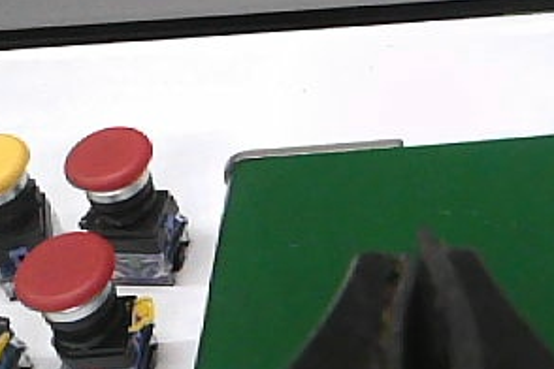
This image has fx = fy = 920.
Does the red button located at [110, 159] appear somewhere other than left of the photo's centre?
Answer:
no
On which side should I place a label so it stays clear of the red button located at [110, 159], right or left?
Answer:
right
